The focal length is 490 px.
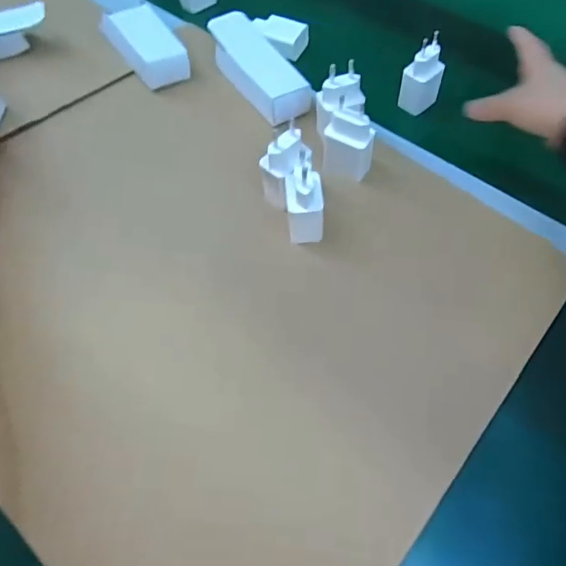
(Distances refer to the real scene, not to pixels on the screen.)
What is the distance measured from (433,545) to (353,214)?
0.282 m

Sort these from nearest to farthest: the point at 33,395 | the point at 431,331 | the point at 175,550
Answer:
the point at 33,395
the point at 175,550
the point at 431,331

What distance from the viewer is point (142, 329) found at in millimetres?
433

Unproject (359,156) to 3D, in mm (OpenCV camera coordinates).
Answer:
(65, -108, 408)

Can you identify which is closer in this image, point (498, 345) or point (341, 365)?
point (498, 345)

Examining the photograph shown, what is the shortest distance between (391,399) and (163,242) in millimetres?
253

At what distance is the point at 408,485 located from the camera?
1.487 ft

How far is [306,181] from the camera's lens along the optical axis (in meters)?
0.355

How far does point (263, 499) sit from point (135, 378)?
0.153 m

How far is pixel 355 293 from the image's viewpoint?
1.589 ft

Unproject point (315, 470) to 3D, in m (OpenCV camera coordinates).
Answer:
(0.031, 0.168, 0.467)

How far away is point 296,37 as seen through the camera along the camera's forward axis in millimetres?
516

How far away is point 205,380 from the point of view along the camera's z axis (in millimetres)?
457

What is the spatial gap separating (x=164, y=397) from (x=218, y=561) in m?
0.137

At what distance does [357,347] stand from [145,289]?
0.661 feet

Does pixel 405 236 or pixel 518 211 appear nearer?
pixel 518 211

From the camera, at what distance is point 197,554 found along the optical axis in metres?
0.429

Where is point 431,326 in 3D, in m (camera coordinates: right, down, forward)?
(0.143, 0.041, 0.466)

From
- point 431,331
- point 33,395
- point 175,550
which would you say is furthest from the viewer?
point 431,331

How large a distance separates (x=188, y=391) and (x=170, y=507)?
0.088 m

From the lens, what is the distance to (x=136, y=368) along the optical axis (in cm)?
42.9

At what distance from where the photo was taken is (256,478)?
1.506ft
